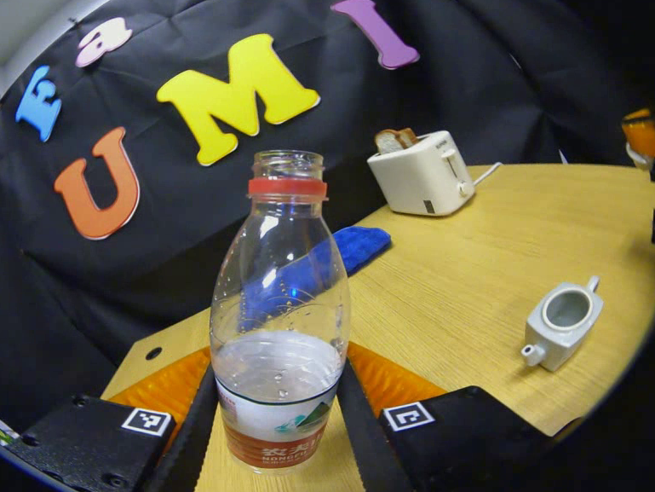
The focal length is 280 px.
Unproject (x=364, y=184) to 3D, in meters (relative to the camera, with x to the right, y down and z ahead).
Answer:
(0.096, -0.169, 0.645)

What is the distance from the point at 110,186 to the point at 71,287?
1.322 feet

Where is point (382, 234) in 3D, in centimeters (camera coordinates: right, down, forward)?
(10.9, -2.5, 52.6)

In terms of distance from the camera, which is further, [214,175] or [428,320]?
[214,175]

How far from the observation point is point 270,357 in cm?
8.8

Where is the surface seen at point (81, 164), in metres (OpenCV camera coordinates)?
(-0.679, -0.254, 0.486)

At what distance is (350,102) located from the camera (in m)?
0.563

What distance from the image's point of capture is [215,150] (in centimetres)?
55.7

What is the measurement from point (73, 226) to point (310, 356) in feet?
2.698

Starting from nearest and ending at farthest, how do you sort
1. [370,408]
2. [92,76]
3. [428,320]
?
[370,408] < [428,320] < [92,76]

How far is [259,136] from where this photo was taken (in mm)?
564

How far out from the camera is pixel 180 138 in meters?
0.534

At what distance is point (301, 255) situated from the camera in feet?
0.301

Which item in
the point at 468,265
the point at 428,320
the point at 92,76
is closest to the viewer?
the point at 428,320

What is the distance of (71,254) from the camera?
513 millimetres

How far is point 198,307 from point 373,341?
52.0cm

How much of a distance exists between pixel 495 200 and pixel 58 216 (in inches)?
44.26

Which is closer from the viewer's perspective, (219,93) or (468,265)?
(468,265)

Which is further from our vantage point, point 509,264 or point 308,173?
point 509,264

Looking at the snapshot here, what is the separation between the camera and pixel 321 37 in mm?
495

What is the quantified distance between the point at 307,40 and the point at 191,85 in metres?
0.329

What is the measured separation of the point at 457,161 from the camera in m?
0.437

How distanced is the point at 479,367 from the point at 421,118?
2.140 feet
